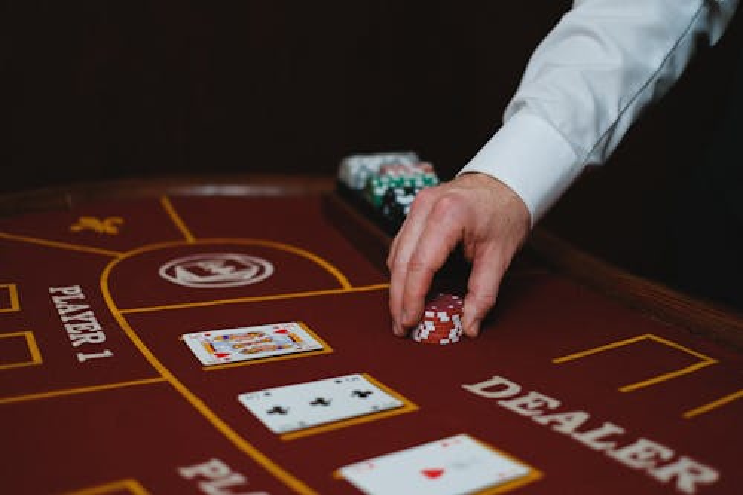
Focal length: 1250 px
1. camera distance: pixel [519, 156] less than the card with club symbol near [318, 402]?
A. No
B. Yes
A
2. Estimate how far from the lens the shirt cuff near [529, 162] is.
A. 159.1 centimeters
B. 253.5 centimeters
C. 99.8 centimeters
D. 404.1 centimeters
C
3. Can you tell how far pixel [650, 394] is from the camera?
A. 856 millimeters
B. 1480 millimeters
A
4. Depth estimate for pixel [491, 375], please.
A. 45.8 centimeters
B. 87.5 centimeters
B
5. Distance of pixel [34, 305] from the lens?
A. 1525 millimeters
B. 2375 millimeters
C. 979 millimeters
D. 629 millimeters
C
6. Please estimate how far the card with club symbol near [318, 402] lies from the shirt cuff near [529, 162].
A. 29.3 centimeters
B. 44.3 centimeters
A
